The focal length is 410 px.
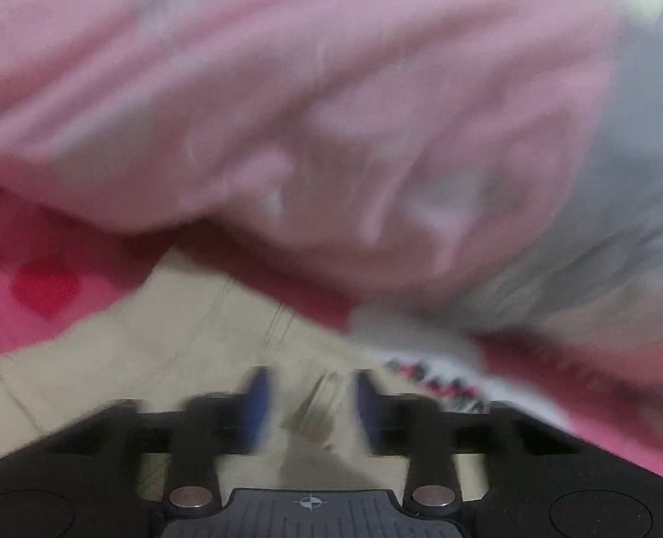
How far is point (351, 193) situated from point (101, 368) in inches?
5.65

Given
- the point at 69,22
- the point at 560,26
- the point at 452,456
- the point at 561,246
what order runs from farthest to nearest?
the point at 561,246 > the point at 560,26 > the point at 69,22 > the point at 452,456

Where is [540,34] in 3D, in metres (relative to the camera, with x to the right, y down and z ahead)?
(0.106, -0.118, 0.163)

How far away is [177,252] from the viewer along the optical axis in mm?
240

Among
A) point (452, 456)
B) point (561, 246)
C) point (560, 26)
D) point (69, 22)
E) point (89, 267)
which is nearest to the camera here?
point (452, 456)

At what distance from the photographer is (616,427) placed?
1.028ft

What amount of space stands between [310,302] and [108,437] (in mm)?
213

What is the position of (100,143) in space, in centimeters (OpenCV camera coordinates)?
(-9.8, -5.4, 15.0)

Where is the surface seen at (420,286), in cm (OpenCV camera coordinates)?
(5.1, 1.0, 23.4)

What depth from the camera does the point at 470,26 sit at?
0.526 ft

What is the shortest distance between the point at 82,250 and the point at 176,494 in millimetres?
228

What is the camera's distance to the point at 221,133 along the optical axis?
163 mm

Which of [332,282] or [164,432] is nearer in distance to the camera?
[164,432]

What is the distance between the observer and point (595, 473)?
2.41 inches

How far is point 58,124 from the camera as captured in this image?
0.470ft

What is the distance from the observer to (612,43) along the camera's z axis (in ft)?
0.536

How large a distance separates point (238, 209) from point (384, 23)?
11.0cm

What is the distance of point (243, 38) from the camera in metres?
0.152

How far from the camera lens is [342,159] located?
7.08 inches

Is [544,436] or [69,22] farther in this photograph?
[69,22]

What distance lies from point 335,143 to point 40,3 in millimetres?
159

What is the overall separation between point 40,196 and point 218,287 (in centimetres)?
11.4
